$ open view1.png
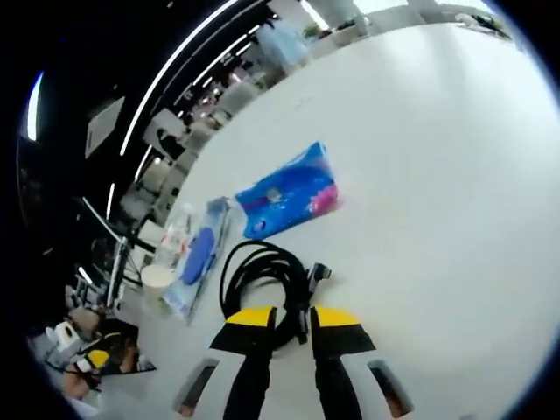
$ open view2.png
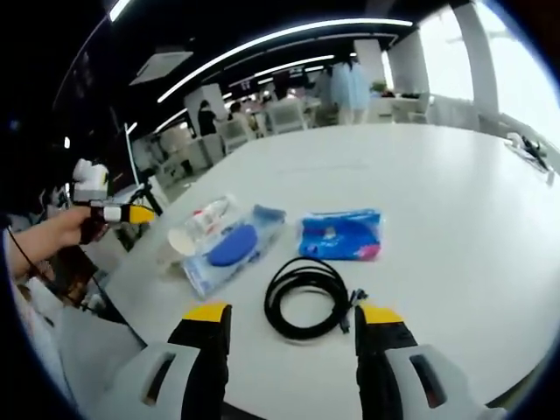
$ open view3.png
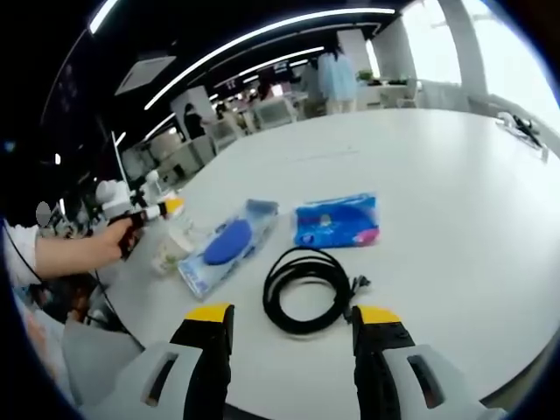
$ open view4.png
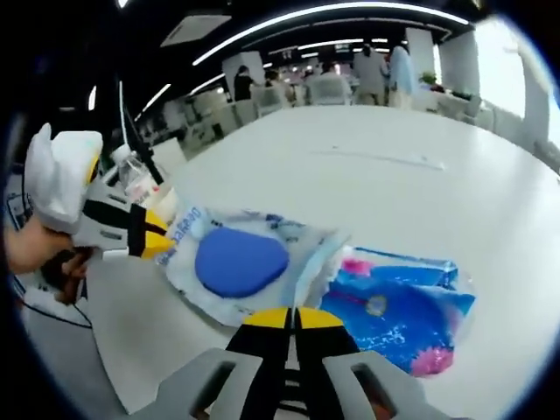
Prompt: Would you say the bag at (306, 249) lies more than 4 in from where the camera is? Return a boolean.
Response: True

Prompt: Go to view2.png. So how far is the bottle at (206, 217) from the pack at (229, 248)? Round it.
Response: About 4 in.

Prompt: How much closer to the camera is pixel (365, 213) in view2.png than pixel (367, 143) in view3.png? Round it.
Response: 8 in.

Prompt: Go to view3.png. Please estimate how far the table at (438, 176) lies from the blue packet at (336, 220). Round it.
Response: About 10 in.

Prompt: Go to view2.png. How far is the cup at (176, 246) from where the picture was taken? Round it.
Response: About 11 in.

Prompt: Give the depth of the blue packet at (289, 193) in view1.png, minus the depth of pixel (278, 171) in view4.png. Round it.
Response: -5 in.

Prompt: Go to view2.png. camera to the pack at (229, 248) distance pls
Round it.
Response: About 13 in.

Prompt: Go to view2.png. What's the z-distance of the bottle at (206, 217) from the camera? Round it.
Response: About 15 in.

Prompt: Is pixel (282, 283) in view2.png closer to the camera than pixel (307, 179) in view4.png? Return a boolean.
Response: True

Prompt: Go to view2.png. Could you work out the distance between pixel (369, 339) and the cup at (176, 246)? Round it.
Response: About 13 in.

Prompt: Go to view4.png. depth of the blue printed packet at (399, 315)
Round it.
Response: About 5 in.

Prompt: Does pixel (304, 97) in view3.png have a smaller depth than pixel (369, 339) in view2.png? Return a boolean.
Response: False

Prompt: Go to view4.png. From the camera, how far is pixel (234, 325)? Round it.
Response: About 5 in.

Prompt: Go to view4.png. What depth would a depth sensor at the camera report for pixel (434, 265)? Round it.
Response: About 5 in.

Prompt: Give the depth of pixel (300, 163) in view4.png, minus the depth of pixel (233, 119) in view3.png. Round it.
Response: -83 in.

